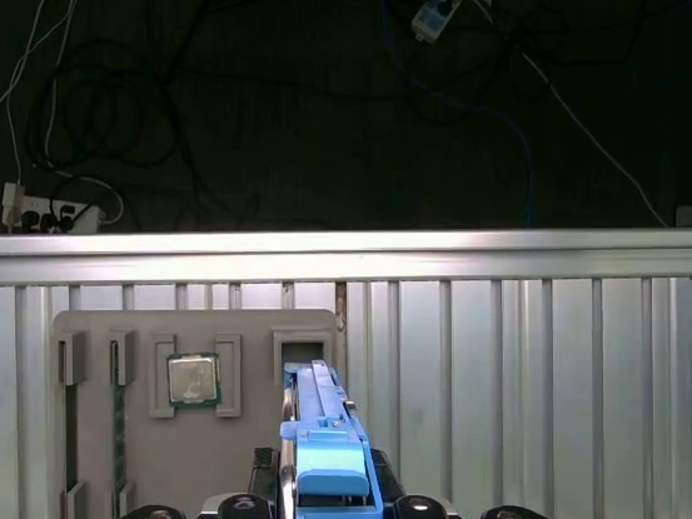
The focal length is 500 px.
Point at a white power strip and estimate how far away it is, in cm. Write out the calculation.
Position in the image: (25, 213)
Edges: (2, 204), (97, 230)
Size in pixels = √((97 - 2)² + (230 - 204)²) = 98 px
Physical size ≈ 22.3 cm
Depth = focal length · physical size / size in pixels = 500 · 22.3 / 98 = 113.8 cm
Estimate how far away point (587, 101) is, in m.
1.233
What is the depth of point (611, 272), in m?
0.378
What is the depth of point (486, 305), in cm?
37.5
